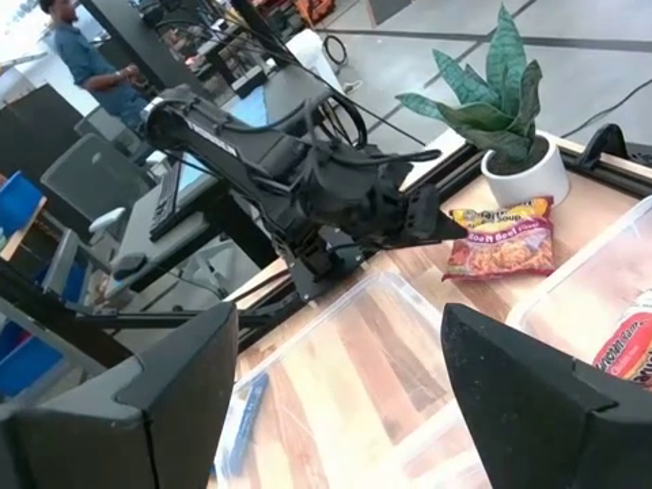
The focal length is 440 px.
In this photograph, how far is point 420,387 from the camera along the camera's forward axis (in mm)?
542

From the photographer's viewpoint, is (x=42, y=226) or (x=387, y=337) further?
(x=42, y=226)

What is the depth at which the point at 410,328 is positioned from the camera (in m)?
0.62

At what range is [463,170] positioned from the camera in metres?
0.76

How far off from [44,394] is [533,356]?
10.392ft

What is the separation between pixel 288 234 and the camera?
67.6 centimetres

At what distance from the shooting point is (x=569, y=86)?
7.676ft

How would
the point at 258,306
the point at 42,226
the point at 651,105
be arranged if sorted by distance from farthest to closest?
the point at 42,226
the point at 651,105
the point at 258,306

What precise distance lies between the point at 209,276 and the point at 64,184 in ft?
3.98

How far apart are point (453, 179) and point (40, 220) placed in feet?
11.33

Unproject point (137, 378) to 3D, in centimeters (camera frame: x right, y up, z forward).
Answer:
(-2.9, -2.0, 6.5)

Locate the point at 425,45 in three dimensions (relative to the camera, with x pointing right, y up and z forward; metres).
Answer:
(0.840, 1.685, 3.771)

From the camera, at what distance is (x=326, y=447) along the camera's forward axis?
1.815 feet

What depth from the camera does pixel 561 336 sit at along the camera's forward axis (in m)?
0.38

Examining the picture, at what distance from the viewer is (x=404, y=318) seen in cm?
63.5

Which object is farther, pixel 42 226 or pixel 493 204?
pixel 42 226

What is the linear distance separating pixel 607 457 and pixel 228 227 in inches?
46.31
